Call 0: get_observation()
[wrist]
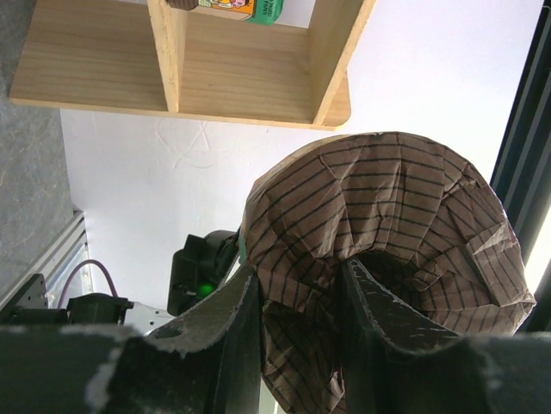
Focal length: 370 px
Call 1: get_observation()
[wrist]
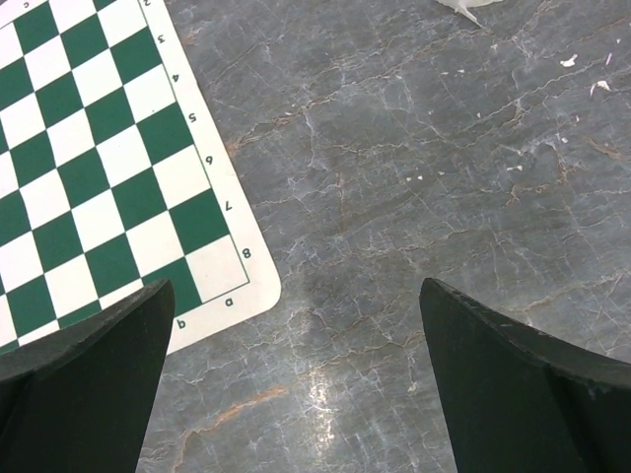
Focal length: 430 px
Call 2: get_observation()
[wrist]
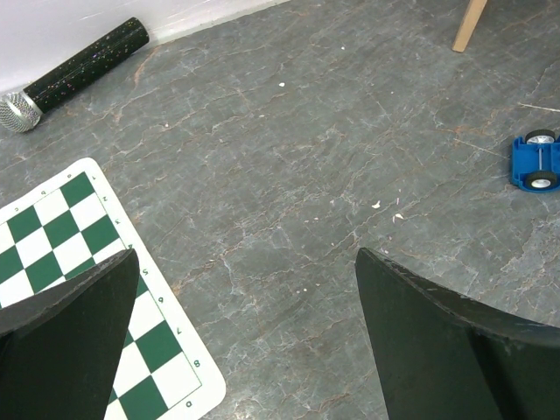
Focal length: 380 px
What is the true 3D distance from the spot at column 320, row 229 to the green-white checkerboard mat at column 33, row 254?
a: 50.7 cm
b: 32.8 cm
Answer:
b: 32.8 cm
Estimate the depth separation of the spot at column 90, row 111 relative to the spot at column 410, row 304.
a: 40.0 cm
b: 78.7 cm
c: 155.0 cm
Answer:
a: 40.0 cm
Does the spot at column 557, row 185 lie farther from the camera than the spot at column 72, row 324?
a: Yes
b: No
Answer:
a: Yes
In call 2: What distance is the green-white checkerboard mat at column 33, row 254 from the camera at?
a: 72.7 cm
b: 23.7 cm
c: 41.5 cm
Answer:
c: 41.5 cm
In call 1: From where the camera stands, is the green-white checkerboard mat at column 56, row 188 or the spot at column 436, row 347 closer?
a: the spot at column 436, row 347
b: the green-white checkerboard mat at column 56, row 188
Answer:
a: the spot at column 436, row 347
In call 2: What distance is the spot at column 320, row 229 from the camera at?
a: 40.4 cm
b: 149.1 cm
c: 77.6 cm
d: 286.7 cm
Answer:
a: 40.4 cm
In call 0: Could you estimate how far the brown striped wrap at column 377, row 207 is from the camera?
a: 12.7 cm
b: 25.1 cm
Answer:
a: 12.7 cm
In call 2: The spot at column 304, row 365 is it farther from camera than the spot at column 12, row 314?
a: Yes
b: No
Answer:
a: Yes
